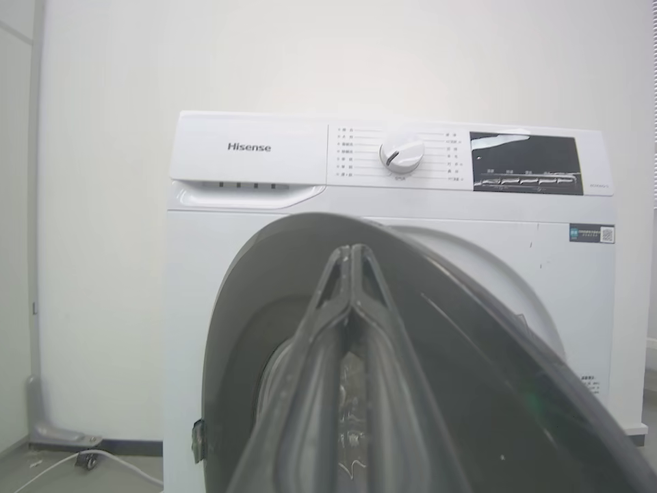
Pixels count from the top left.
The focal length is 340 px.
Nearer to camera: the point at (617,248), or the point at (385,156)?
the point at (385,156)
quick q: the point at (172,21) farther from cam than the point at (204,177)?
yes
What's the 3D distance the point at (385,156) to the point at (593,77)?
101.3 cm
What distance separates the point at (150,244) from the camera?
106.6 cm
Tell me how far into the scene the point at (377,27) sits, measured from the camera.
98.4 cm
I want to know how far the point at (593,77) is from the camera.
96.0 cm
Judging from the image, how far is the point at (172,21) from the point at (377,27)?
61.5 cm
